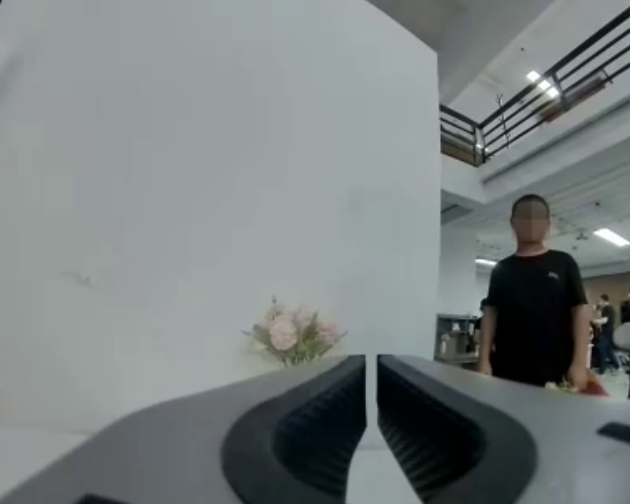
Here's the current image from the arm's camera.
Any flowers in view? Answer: Yes
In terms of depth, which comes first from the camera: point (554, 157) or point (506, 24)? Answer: Point (554, 157)
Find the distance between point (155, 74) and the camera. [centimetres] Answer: 51.4 cm
